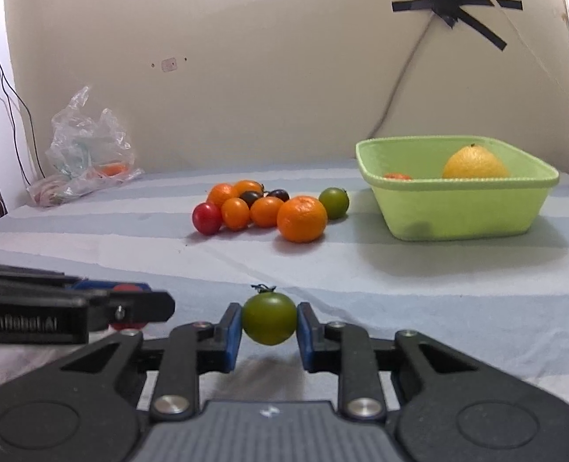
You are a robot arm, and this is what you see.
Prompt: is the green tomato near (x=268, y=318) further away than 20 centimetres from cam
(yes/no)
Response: No

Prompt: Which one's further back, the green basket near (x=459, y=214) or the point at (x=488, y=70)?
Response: The point at (x=488, y=70)

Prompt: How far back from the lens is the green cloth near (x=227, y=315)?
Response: Can't see any green cloth

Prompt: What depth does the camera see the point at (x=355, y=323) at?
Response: 17.8 centimetres

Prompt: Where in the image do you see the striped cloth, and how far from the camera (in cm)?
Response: (x=472, y=302), 16.5 centimetres

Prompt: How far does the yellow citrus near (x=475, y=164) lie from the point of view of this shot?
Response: 22.4 centimetres

